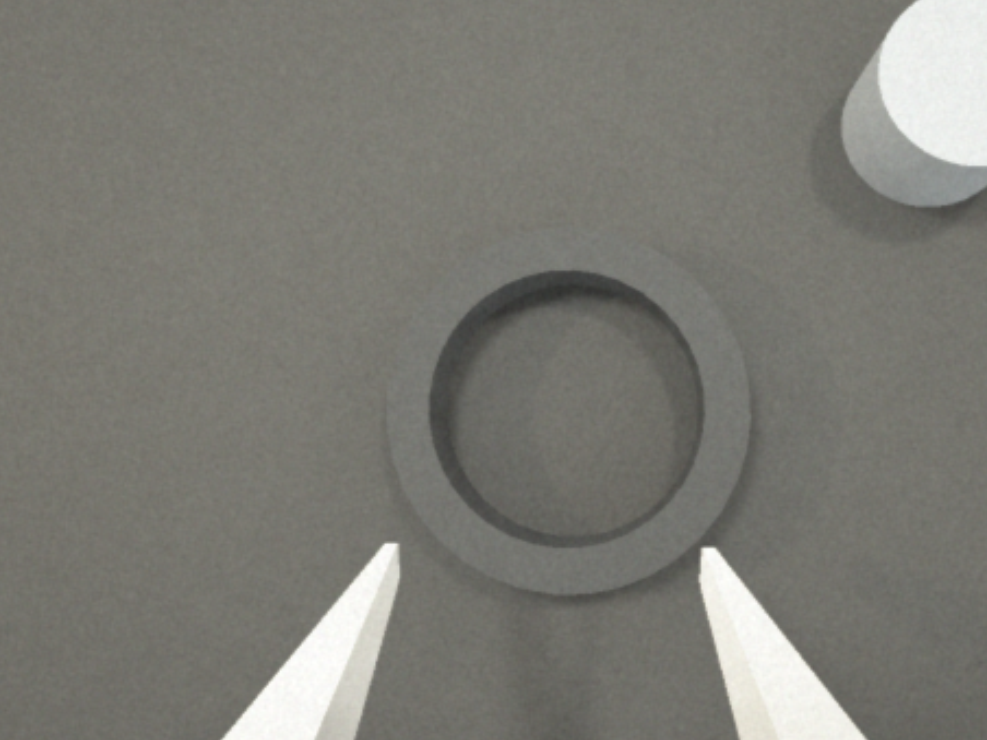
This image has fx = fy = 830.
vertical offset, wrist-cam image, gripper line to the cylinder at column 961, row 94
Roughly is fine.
Up by 3 inches.
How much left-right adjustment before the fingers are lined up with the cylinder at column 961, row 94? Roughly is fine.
Right by 4 inches.
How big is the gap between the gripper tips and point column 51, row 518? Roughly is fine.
Around 7 inches.
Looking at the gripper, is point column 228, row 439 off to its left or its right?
Left.
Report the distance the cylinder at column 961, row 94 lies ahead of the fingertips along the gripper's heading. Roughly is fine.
Around 3 inches.
